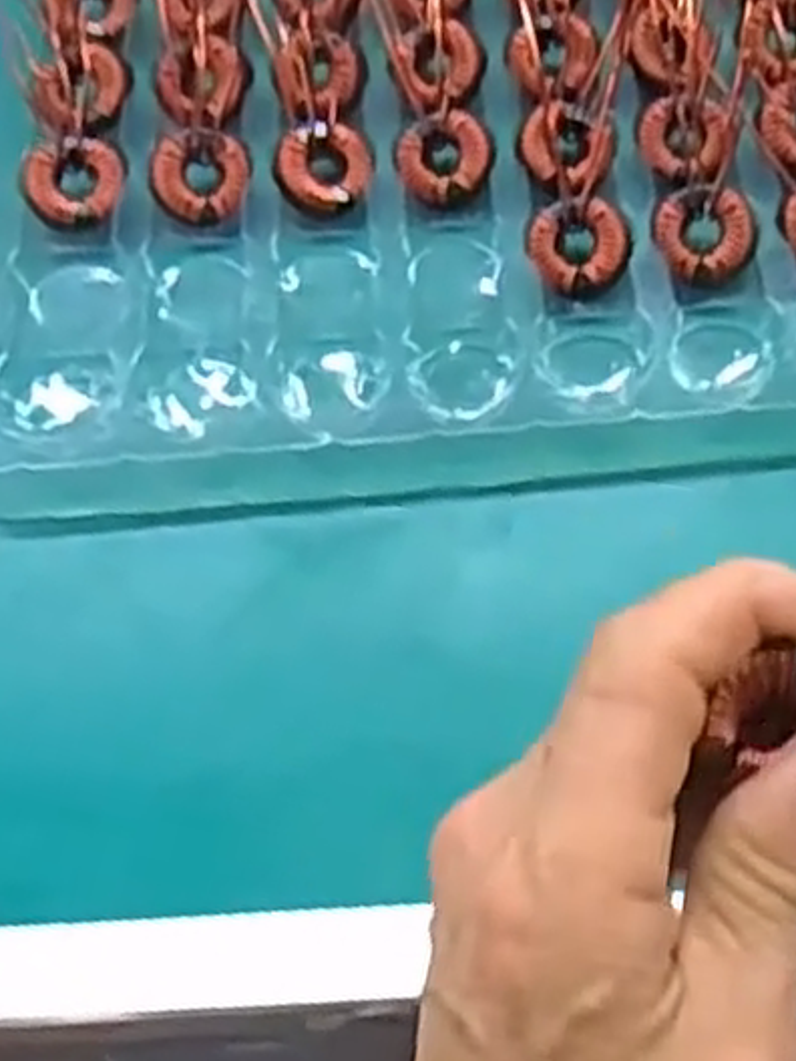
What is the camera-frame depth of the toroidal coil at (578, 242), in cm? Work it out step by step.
Edges: (526, 248), (631, 248)
True size parallel to the image plane: about 2.8 cm
Size in pixels = 631 - 526 = 105 px
Focal length: about 1390 px
Depth = focal length * true size / size in pixels = 1390 * 2.8 / 105 = 37.1 cm
